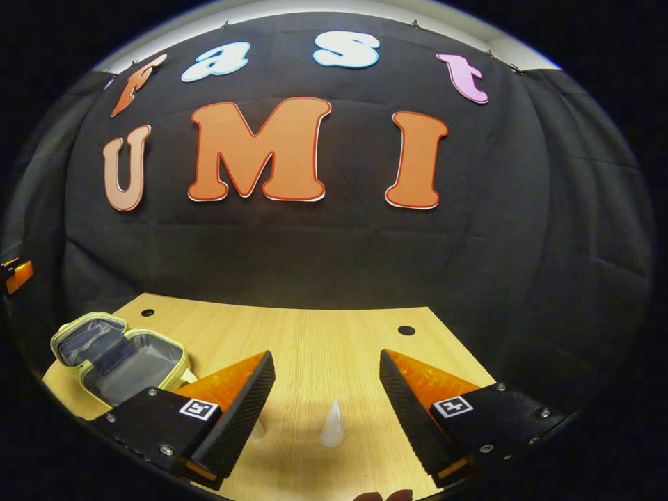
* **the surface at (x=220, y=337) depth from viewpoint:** 51.0 cm.
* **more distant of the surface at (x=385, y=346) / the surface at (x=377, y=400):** The surface at (x=385, y=346).
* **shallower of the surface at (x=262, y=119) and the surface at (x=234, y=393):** The surface at (x=234, y=393).
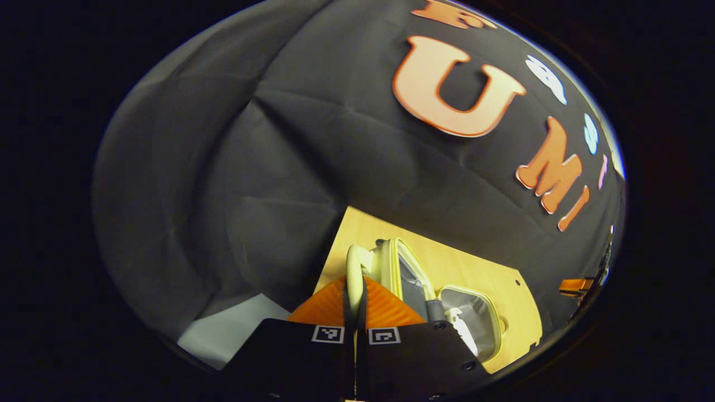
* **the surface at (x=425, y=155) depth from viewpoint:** 43.8 cm.
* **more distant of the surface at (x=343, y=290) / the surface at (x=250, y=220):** The surface at (x=250, y=220).
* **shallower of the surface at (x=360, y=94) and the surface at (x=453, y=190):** The surface at (x=360, y=94).
